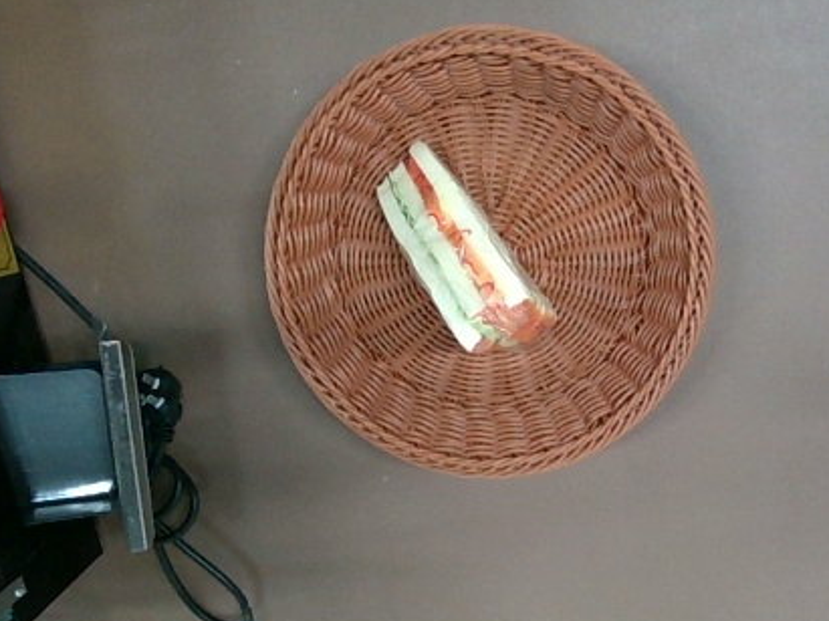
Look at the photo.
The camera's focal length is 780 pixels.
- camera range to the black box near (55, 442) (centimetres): 54.0
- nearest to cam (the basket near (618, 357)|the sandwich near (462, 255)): sandwich
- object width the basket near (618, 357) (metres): 0.290
